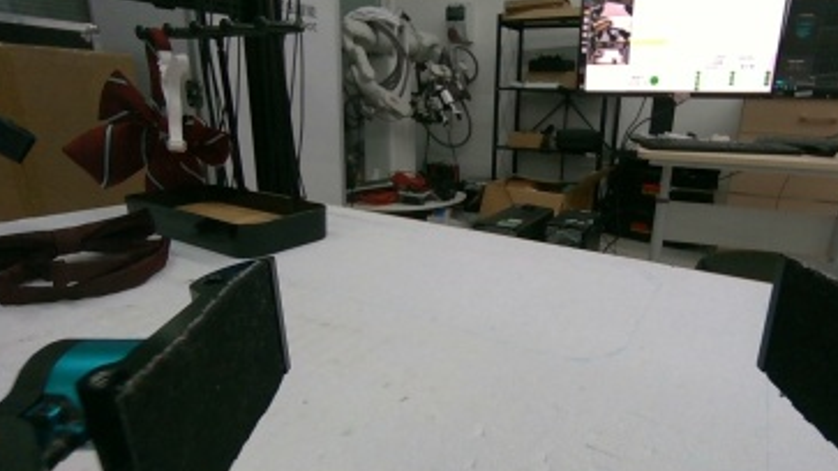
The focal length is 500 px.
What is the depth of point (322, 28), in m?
2.29
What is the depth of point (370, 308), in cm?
32.8
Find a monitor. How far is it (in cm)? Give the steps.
Location: (677, 35)
Edge pixels: (582, 36), (779, 36)
Apparent size = 779 − 582 = 197 px
Physical size ≈ 58.1 cm
Distance from the camera = focal length × physical size ÷ apparent size = 500 × 58.1 ÷ 197 = 147.5 cm
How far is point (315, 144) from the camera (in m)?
2.39
